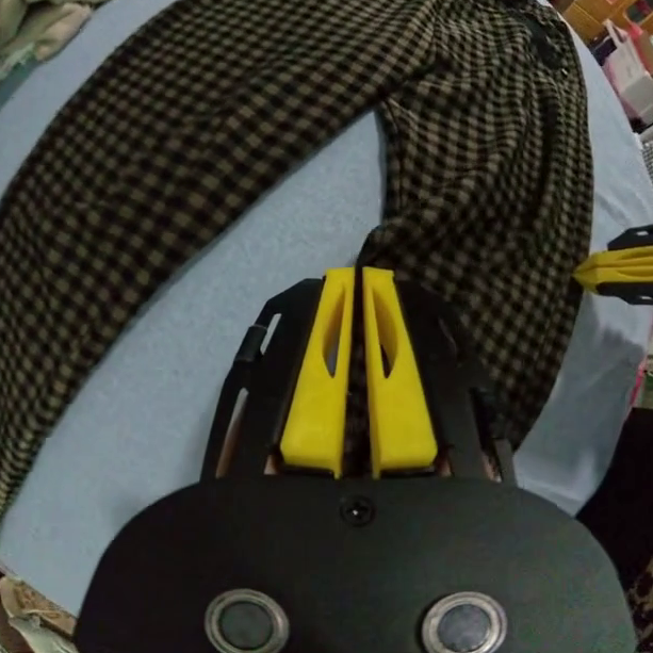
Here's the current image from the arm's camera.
How far does the camera sit from the point at (483, 281) (cm)? Approx. 21 centimeters.
Depth of the point at (600, 118) from the viewer (cm)? Approx. 24 centimeters.
Now find how far the point at (600, 118) is from the point at (312, 50). Report lengths in cm. Approx. 42 centimeters.
Straight-line distance, the point at (372, 95) to the point at (483, 281) (cm)? Approx. 18 centimeters.
Tell me how far into the scene the point at (372, 95) sits, measured from the camera. Report lengths in cm. Approx. 20 centimeters.
Estimate how far from the lens the point at (518, 312) is. Report lengths in cm. Approx. 21 centimeters.
Compute the depth of the point at (316, 261) in camera coordinates. Report lengths in cm. Approx. 21 centimeters.
